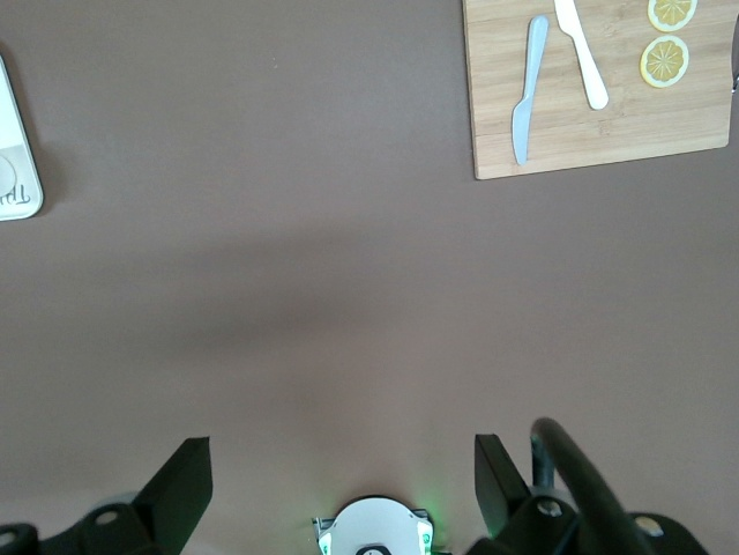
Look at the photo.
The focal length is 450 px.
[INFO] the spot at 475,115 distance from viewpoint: 567 millimeters
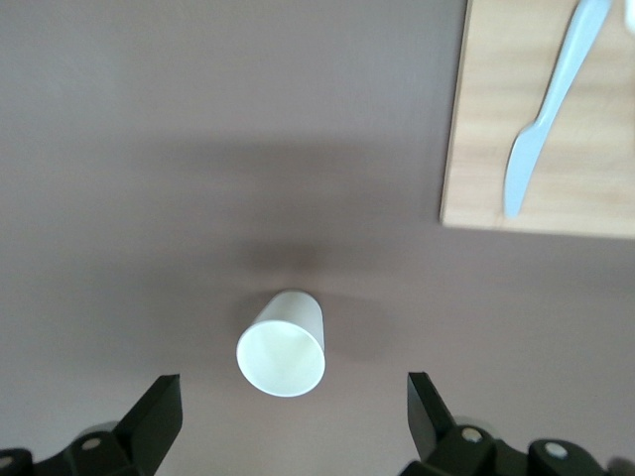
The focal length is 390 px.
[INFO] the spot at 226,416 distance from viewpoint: 460 millimeters
